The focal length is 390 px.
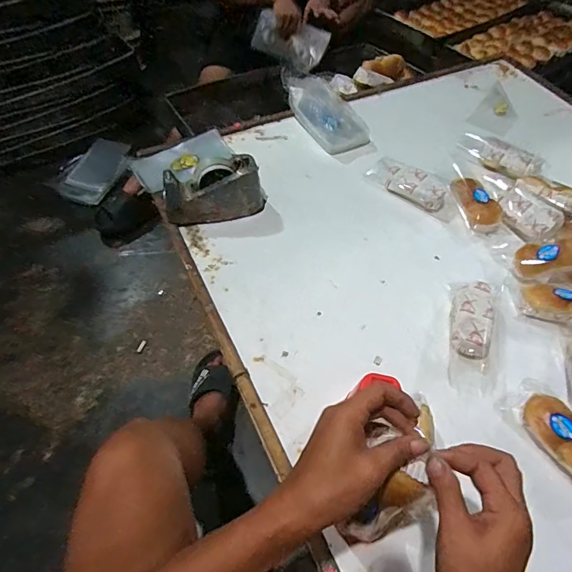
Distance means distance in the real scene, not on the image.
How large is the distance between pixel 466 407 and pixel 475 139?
0.70m

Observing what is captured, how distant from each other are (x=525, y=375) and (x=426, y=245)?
305 millimetres

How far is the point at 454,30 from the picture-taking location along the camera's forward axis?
1.71 meters

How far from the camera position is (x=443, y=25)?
1.74 m

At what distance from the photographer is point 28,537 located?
31.47 inches

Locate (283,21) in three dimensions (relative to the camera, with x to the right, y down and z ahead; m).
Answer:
(-0.006, -0.836, 1.242)

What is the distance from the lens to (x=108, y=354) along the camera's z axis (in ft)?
3.15

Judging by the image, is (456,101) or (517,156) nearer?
(517,156)

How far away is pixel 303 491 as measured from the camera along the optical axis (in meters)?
0.30

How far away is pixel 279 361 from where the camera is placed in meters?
0.68

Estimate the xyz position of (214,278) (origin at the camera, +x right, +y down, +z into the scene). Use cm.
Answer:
(-14.1, -1.4, 76.9)

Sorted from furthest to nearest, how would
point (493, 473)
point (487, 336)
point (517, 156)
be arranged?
1. point (517, 156)
2. point (487, 336)
3. point (493, 473)

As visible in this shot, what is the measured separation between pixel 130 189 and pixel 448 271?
92.5cm

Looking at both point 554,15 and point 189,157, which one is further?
point 554,15

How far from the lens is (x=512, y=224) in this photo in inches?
32.51

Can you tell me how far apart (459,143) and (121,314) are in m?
0.98

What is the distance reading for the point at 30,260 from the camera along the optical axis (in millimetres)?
1090

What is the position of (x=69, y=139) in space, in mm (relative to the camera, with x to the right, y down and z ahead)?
(-711, -482, 1290)

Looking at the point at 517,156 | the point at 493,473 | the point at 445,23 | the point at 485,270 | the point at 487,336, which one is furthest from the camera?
the point at 445,23

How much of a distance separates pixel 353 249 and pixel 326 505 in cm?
58.1

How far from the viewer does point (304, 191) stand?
0.91m

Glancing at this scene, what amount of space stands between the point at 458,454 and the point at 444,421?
29.0 centimetres

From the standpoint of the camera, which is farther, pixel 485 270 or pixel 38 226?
pixel 38 226
